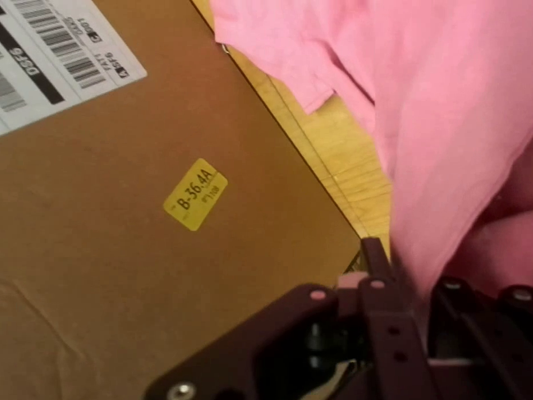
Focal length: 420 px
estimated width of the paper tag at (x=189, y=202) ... 2.6 cm
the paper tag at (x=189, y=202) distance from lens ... 26.7 cm
